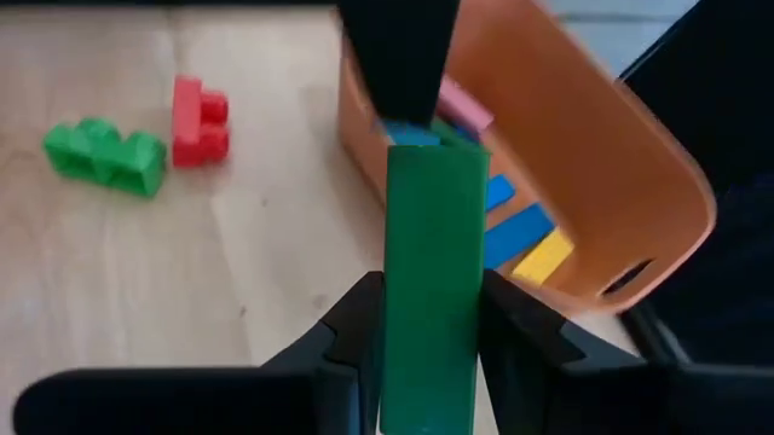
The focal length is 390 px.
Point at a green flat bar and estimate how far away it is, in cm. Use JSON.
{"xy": [432, 290], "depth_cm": 9.4}
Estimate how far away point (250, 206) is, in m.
0.300
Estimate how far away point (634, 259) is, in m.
0.282
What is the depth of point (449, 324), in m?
0.094
